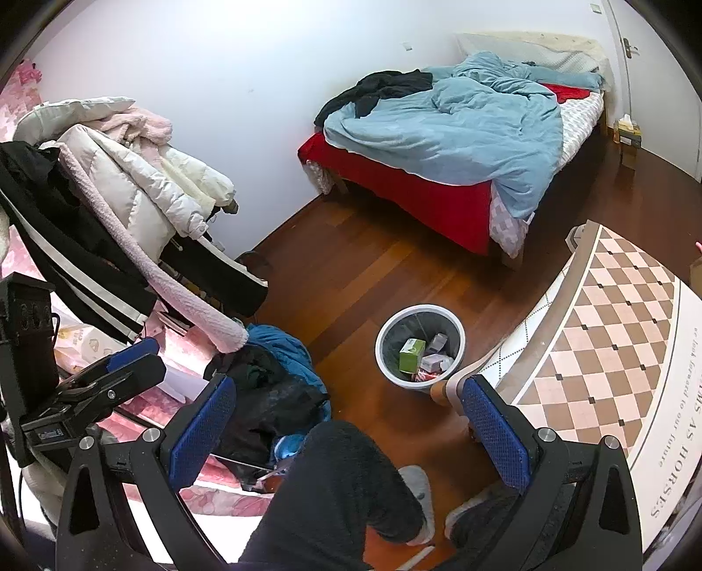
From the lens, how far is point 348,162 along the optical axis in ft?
4.60

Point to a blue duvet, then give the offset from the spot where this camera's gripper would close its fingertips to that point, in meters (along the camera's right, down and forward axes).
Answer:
[461,128], offset (0.385, -0.622, 0.614)

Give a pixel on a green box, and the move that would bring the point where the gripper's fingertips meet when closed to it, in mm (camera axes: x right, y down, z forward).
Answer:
(413,354), offset (190, 130, 656)

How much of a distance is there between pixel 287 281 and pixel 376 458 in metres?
1.25

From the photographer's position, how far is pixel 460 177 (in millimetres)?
787

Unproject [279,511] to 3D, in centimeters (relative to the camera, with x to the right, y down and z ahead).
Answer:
(-11.1, 33.8, 32.5)

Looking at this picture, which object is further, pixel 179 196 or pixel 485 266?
pixel 485 266

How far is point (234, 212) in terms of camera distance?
132.3 centimetres

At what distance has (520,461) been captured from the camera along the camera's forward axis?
0.06 m

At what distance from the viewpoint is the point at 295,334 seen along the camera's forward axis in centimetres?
130.2

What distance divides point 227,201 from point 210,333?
68.9 cm

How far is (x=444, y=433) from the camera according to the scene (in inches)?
30.06

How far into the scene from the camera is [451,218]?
1.02m

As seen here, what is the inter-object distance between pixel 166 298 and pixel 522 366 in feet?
2.75

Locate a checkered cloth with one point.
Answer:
[614, 316]

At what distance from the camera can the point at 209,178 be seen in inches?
39.98

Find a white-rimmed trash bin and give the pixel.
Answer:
[420, 310]

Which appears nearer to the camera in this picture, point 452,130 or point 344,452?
point 344,452

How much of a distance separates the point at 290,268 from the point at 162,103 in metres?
1.42

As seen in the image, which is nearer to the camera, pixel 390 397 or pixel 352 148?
pixel 390 397

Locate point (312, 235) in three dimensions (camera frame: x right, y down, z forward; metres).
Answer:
(-0.241, -0.415, 1.759)
